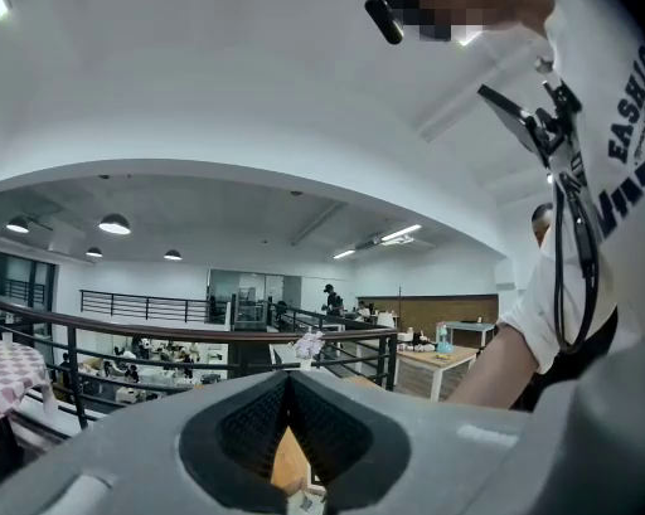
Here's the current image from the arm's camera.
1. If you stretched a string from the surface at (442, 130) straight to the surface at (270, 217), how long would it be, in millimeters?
4311 mm
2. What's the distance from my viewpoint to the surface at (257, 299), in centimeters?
609.2 cm
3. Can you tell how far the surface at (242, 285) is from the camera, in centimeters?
593.5 cm
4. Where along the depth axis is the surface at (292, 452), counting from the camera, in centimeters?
41.2 cm
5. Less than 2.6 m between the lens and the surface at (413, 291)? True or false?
false
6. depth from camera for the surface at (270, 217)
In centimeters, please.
516.2 cm
